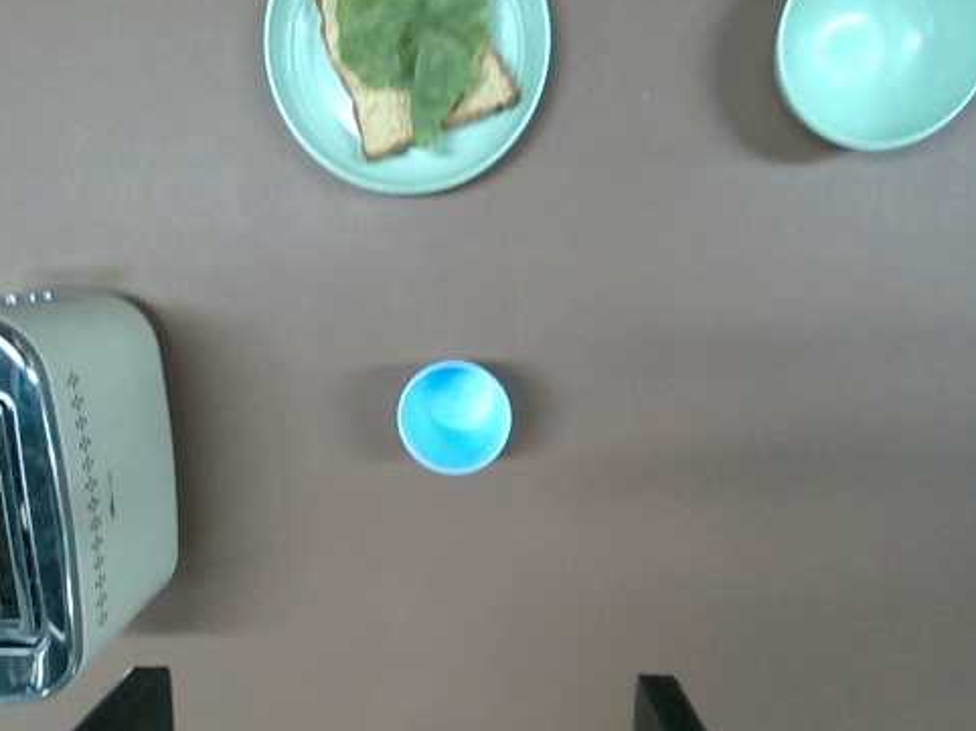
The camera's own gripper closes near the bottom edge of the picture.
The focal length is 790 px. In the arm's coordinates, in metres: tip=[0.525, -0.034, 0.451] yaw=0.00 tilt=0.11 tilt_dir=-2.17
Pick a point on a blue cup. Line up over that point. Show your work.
Blue cup: at (454, 410)
Going straight down, the gripper lands at: (476, 398)
Offset right in the image ≈ -0.017 m
Offset up in the image ≈ -0.010 m
Image right, in the arm's axes = (cos(yaw), sin(yaw)) = (cos(0.00), sin(0.00)) = (1.000, 0.000)
Image up, in the arm's axes = (-sin(yaw), cos(yaw)) = (0.000, 1.000)
Move = offset right × image right + offset up × image up = -0.017 × (1.000, 0.000) + (-0.010) × (0.000, 1.000) = (-0.017, -0.010) m
New position = tip + move = (0.525, -0.034) + (-0.017, -0.010) = (0.508, -0.044) m
Length of the move = √((-0.017)² + (-0.010)²) = 0.01972 m
Lined up before moving (within 0.02 m)? 0.01972 < 0.02, so yes
